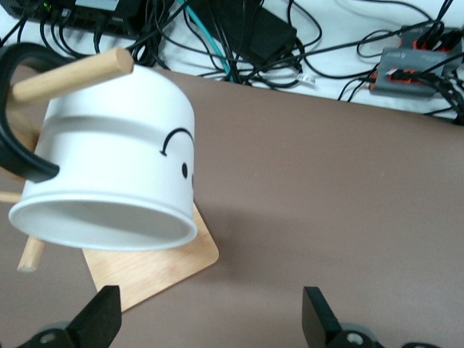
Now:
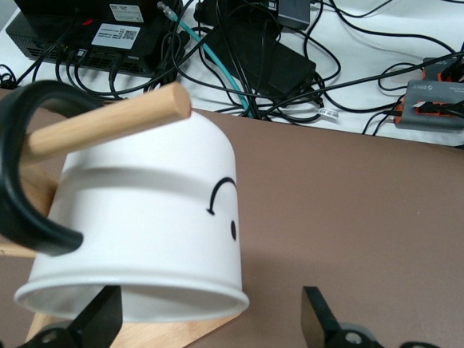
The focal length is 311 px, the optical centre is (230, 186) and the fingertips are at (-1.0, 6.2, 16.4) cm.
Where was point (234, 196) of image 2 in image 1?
[189, 144]
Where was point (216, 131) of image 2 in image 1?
[171, 87]
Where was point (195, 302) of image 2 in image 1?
[155, 231]
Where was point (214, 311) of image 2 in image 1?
[172, 240]
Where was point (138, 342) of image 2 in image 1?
[124, 283]
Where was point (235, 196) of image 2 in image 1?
[191, 145]
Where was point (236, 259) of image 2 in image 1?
[187, 193]
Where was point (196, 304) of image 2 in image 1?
[156, 233]
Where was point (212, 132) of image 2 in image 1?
[167, 89]
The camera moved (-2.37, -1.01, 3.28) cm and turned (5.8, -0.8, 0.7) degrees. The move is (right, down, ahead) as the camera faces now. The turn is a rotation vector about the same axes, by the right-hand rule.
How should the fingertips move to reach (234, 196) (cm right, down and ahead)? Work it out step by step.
Match in image 1: (189, 144)
Lens distortion: small
Without the rotation = (189, 144) rotated by (-5.8, 0.8, -0.7) degrees = (193, 176)
Parallax in x = 193 - 234 = -41 px
Pixels from centre = 193 - 230 = -37 px
Depth = (focal length × move right - pixels from centre × move ahead) / parallax = (311 × (-2.37) - (-37) × 3.28) / (-41) = (-737.07 - (-121.36)) / (-41) = -615.71 / (-41) = 15.0 cm
Right of the camera = (x - centre x) × depth / focal length = (234 - 230) × 15.0 / 311 = 0.2 cm
Down from the camera = (y - centre y) × depth / focal length = (196 - 186) × 15.0 / 311 = 0.5 cm
Offset = (right, down, depth) - fingertips = (0.2, 0.5, 15.0) - (-1.0, 6.2, 16.4) = (1.2, -5.7, -1.4) cm
Between the fingers? no
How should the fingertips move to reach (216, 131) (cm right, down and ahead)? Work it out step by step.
Match in image 1: (171, 87)
Lens distortion: small
Without the rotation = (171, 87) rotated by (-5.8, 0.8, -0.7) degrees = (176, 122)
Parallax in x = 176 - 216 = -40 px
Pixels from centre = 176 - 230 = -54 px
Depth = (focal length × move right - pixels from centre × move ahead) / parallax = (311 × (-2.37) - (-54) × 3.28) / (-40) = (-737.07 - (-177.12)) / (-40) = -559.95 / (-40) = 14.0 cm
Right of the camera = (x - centre x) × depth / focal length = (216 - 230) × 14.0 / 311 = -0.6 cm
Down from the camera = (y - centre y) × depth / focal length = (131 - 186) × 14.0 / 311 = -2.5 cm
Offset = (right, down, depth) - fingertips = (-0.6, -2.5, 14.0) - (-1.0, 6.2, 16.4) = (0.4, -8.7, -2.4) cm
Between the fingers? no
